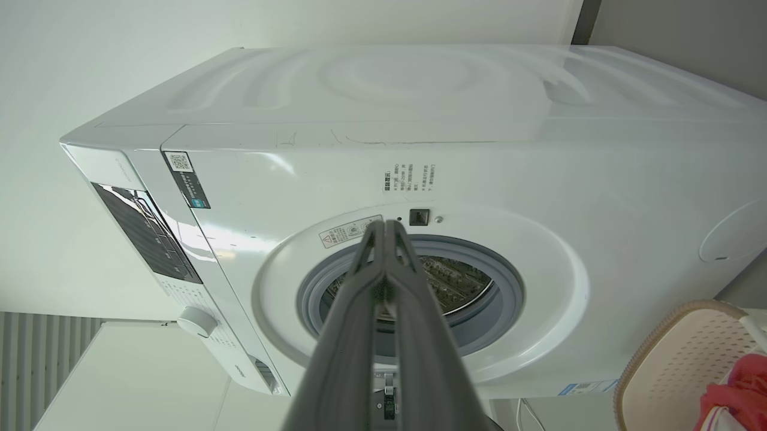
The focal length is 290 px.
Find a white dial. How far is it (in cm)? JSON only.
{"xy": [195, 321], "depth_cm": 44.5}
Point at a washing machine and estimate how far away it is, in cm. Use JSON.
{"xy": [560, 160], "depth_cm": 27.0}
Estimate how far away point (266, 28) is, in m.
0.70
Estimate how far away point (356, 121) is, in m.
0.30
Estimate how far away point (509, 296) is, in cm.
43.0
